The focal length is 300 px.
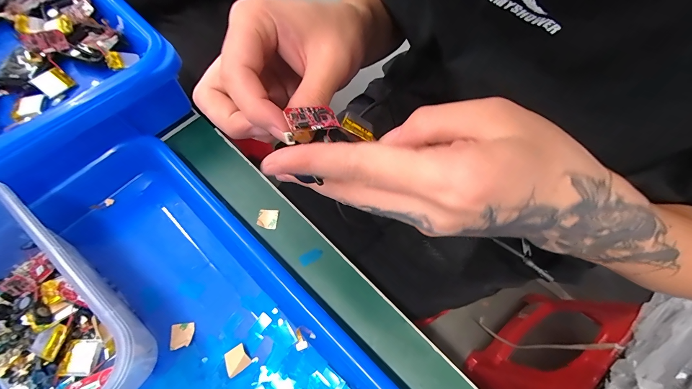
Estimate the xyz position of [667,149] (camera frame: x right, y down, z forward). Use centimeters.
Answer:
(22.6, -3.2, 20.9)

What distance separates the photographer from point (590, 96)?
221 millimetres

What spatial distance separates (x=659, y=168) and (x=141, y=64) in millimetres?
387

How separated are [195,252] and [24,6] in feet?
0.886

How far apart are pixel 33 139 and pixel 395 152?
22.9cm

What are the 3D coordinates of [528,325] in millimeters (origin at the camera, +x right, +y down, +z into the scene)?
(448, 323, 731)

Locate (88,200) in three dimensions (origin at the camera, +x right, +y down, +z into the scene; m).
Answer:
(-0.200, 0.005, 0.231)

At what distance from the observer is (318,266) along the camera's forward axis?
21.9 centimetres

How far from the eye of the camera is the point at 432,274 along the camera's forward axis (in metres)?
0.370

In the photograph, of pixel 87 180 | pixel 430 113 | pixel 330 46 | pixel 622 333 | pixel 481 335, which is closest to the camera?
pixel 430 113

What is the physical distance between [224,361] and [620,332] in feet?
2.129

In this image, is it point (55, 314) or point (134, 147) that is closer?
point (55, 314)

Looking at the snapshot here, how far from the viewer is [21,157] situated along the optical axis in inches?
7.49

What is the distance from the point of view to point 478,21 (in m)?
0.233

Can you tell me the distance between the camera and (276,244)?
0.731 ft

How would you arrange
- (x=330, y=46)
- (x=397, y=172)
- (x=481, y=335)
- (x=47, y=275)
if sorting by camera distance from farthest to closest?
(x=481, y=335), (x=47, y=275), (x=330, y=46), (x=397, y=172)

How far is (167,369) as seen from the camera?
0.607 ft

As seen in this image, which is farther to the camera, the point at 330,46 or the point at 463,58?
the point at 463,58

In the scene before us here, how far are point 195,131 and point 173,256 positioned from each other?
0.117 meters

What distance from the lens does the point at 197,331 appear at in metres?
0.195

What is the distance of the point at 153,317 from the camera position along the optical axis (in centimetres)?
20.1

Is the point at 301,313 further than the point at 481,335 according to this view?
No

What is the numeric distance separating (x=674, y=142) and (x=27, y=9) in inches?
20.42
